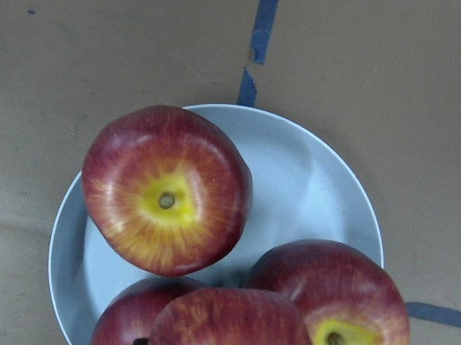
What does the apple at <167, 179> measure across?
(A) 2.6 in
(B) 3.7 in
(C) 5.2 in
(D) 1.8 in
(A)
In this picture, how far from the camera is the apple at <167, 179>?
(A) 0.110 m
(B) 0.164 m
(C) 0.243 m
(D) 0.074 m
(B)
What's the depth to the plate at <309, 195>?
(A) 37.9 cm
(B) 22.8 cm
(B)
